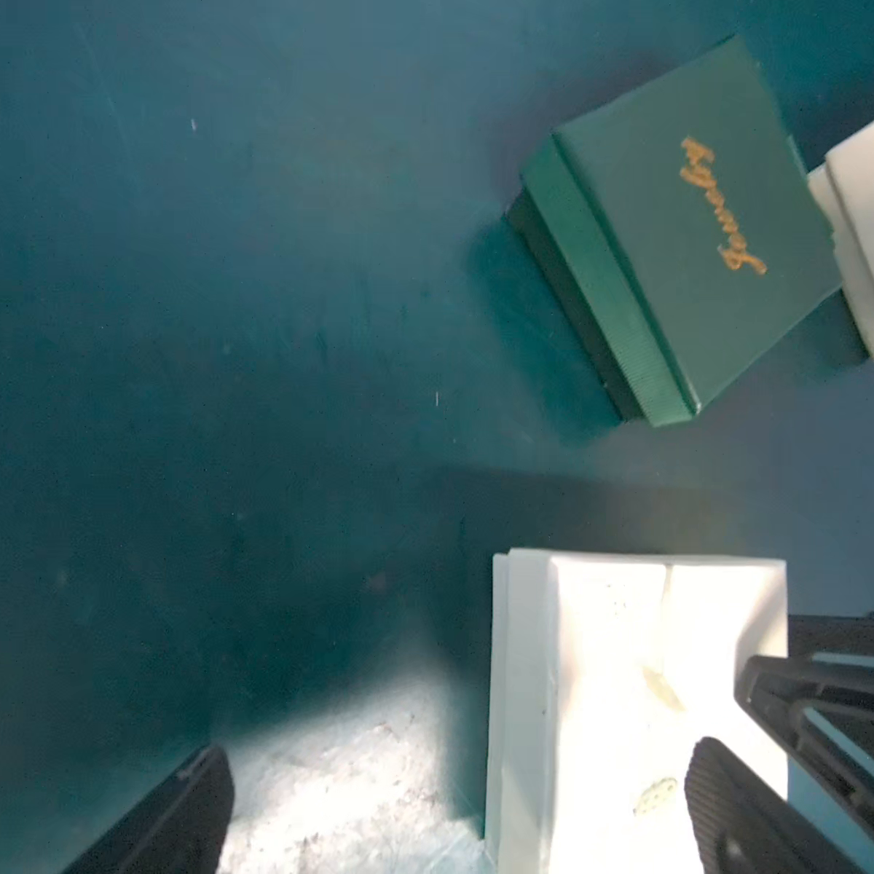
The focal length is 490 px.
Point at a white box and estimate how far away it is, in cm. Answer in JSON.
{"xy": [623, 639], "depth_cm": 13.0}
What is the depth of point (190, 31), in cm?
13.3
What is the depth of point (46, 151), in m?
0.120
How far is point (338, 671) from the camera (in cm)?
13.8
